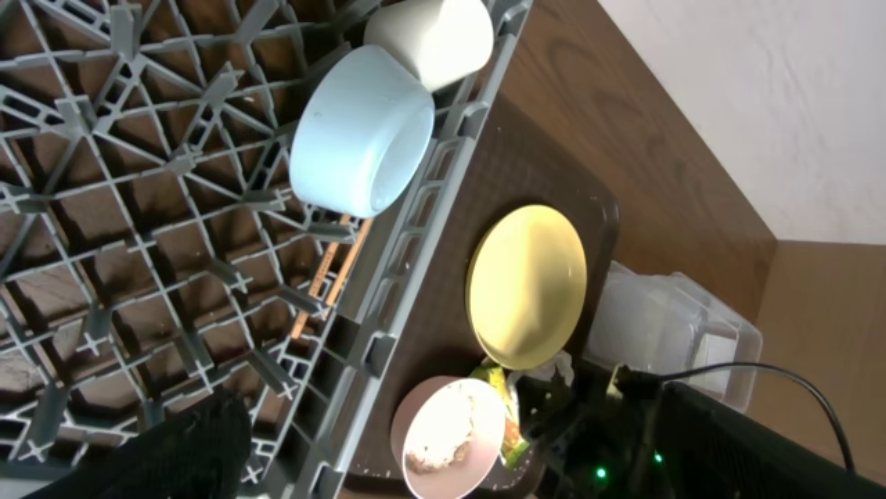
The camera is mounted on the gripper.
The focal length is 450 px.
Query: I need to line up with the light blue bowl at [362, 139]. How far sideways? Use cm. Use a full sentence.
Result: The arm's lateral step to align the jaws with the light blue bowl at [362, 139] is 4.9 cm to the left.
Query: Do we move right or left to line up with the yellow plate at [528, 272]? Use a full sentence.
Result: The side of the gripper that the yellow plate at [528, 272] is on is the right.
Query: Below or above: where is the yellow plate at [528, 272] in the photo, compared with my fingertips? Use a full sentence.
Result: In the photo, the yellow plate at [528, 272] is above the fingertips.
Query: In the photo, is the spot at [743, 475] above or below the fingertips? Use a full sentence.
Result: The spot at [743, 475] appears below the fingertips in the photo.
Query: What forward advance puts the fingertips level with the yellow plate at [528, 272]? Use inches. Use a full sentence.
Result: In the pointing direction, the distance still to close between the jaws and the yellow plate at [528, 272] is 15.1 in.
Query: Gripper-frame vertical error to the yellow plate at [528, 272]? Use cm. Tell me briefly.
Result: The gripper should go 17.8 cm down.
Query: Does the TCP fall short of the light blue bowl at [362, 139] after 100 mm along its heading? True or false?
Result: true
